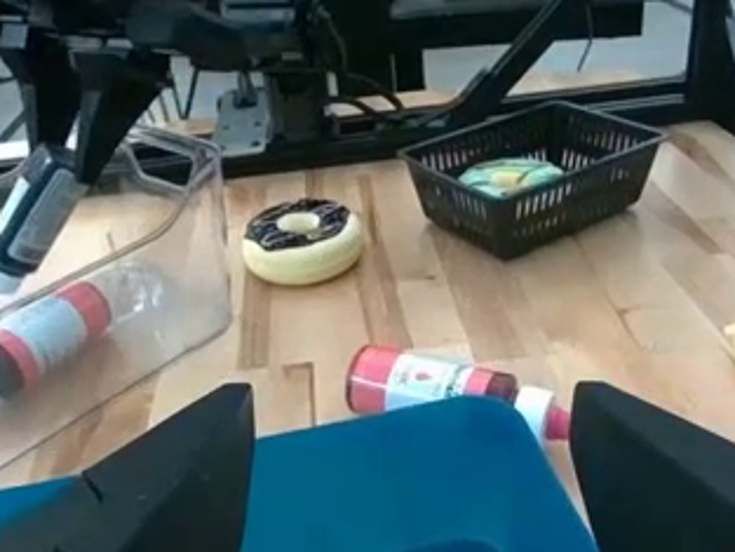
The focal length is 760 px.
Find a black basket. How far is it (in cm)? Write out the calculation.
Position in the image: (609, 172)
Edges: (425, 214), (663, 135)
Apparent span = √((663 - 425)² + (214 - 135)²) = 251 px
True span ≈ 17.1 cm
Depth = focal length · true span / apparent span = 760 · 17.1 / 251 = 51.8 cm
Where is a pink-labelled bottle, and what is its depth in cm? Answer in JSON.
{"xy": [395, 379], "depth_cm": 35.8}
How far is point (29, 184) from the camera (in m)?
0.441
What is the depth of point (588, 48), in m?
0.900
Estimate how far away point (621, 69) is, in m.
0.774
